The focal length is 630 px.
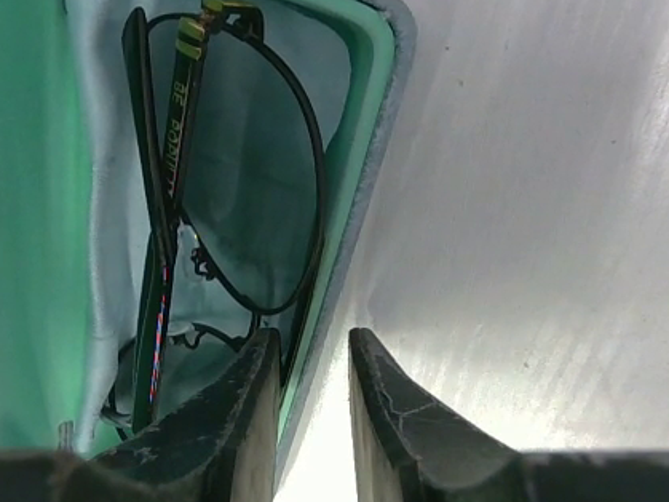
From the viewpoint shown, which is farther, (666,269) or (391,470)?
(666,269)

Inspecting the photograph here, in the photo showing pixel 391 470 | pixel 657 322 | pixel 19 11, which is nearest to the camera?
pixel 391 470

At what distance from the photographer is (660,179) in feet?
0.388

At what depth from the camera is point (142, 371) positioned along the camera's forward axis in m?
0.140

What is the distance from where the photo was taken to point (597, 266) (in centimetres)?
12.9

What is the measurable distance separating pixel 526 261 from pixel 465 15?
0.170 ft

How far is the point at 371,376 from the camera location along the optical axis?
0.357 ft

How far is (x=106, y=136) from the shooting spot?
0.130 metres

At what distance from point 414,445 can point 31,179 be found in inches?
3.86

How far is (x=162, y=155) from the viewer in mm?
117

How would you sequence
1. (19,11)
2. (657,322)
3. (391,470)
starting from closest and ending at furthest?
(391,470), (19,11), (657,322)

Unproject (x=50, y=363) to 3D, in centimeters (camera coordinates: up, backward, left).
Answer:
(-3.0, -16.4, 7.6)

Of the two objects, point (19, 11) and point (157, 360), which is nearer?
point (19, 11)

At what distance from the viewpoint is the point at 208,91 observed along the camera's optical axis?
0.132 m

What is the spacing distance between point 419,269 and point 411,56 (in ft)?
0.156

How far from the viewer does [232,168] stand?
0.140 m

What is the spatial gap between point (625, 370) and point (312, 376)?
0.249 ft

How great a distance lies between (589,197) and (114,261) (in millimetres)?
107

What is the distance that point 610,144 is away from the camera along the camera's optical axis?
11.8 cm

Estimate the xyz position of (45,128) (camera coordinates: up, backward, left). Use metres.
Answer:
(0.025, -0.129, 0.060)

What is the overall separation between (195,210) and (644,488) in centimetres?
12.5

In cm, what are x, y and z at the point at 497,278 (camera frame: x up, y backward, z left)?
(-0.6, -13.8, -3.6)
